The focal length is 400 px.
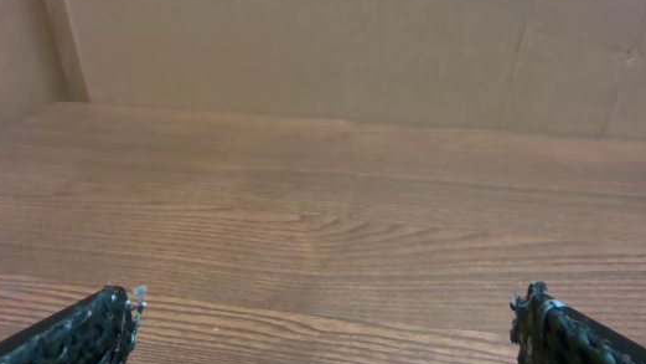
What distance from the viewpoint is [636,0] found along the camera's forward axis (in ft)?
1.593

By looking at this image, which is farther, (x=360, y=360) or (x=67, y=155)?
(x=67, y=155)

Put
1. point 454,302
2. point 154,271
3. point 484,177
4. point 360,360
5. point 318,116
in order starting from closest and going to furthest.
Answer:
point 360,360
point 454,302
point 154,271
point 484,177
point 318,116

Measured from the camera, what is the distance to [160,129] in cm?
58.8

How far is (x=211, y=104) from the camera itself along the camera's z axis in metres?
0.649

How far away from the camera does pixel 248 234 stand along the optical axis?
387 mm

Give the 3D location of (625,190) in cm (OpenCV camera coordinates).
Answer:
(34.6, 1.0, 45.0)

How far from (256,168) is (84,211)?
186 millimetres

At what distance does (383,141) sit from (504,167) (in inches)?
6.27

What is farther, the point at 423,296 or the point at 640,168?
the point at 640,168

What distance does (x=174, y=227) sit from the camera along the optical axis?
394 millimetres

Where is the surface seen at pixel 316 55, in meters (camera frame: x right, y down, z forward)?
(-0.009, -0.185, 0.583)

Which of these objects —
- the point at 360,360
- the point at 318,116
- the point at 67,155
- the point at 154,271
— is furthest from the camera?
the point at 318,116

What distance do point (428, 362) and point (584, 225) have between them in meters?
0.241

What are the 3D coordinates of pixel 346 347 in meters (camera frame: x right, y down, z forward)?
(0.016, 0.114, 0.282)

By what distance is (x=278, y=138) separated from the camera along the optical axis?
1.849 ft

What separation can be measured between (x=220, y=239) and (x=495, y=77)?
1.418 feet

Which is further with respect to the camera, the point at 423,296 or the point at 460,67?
the point at 460,67

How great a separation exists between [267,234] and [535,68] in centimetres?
43.3

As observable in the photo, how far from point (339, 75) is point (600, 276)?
0.408 metres

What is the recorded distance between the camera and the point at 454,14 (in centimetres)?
52.6

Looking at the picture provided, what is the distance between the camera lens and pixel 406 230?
39.2 cm

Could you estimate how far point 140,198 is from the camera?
1.440 ft
